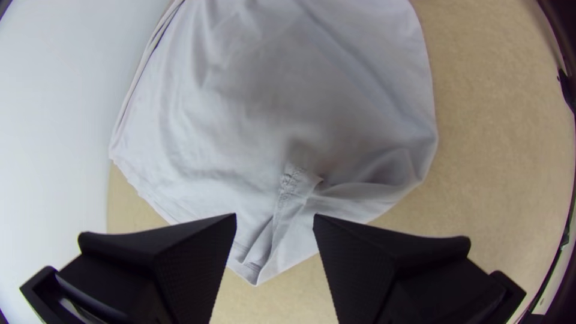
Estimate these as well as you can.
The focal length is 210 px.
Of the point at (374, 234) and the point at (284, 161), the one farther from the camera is the point at (284, 161).
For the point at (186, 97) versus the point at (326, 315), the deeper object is the point at (186, 97).
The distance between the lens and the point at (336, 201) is 137 millimeters.
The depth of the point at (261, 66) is 187 millimeters.
